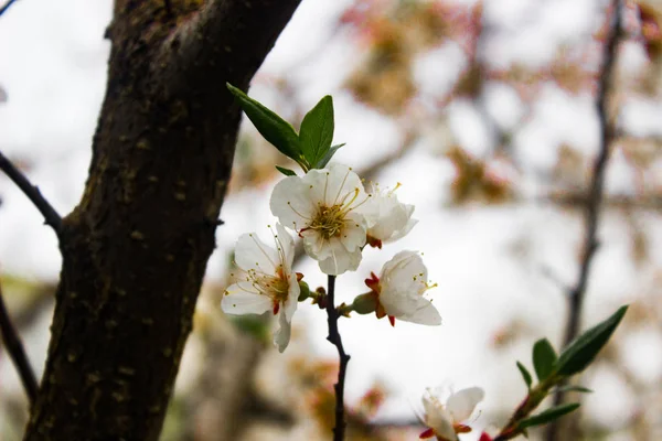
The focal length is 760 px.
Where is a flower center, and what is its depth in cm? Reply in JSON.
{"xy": [271, 284], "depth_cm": 20.7}
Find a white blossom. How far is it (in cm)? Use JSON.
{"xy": [265, 281], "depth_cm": 20.8}
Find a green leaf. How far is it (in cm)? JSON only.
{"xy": [269, 125], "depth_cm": 17.8}
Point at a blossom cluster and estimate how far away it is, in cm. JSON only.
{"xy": [333, 249], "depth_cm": 18.2}
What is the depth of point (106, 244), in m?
0.233
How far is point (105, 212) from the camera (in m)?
0.236
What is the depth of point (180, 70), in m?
0.230
